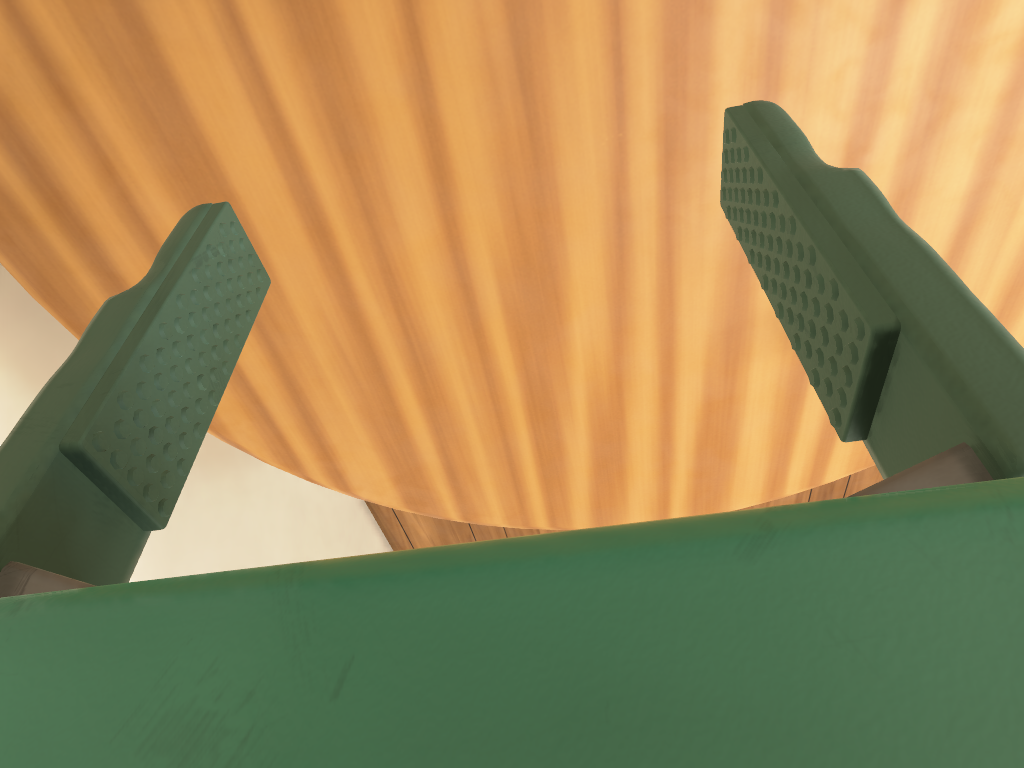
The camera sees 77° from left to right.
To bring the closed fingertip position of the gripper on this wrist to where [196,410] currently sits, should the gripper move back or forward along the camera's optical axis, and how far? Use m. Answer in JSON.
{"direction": "back", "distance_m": 0.024}

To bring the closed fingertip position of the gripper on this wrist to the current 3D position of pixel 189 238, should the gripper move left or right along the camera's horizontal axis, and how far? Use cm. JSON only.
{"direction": "left", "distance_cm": 5.7}

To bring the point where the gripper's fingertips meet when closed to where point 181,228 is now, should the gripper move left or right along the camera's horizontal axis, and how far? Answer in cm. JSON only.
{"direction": "left", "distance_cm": 6.0}

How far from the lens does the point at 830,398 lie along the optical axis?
9.4 cm

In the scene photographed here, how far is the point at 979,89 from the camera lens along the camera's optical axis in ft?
1.221

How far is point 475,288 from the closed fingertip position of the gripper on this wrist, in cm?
32.4

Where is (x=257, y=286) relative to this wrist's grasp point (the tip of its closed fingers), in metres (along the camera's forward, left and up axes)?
(0.006, 0.050, -0.017)

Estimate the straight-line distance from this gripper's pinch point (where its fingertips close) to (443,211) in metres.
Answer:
0.291

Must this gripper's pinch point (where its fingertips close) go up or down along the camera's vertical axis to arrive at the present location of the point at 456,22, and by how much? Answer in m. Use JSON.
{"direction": "up", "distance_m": 0.153}

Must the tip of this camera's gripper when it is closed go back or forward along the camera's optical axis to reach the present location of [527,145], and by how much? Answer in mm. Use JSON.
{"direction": "forward", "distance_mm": 249}

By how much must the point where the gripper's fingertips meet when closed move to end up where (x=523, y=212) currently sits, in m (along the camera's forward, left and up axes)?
(0.280, -0.015, 0.073)

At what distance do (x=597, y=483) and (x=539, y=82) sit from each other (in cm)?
38.0

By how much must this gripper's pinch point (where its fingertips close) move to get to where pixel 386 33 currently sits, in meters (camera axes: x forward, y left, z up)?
(0.205, 0.060, 0.149)

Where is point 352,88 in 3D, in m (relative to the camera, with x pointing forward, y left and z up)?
(0.365, 0.091, 0.168)

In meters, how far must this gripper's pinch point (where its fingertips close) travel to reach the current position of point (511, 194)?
0.284

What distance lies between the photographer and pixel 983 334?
7.3 centimetres

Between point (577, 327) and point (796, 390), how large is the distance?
0.666 feet

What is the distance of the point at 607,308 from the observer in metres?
0.477

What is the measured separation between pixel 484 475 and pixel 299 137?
13.52 inches

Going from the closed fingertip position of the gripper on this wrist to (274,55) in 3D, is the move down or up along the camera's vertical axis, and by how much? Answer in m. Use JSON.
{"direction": "up", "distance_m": 0.141}
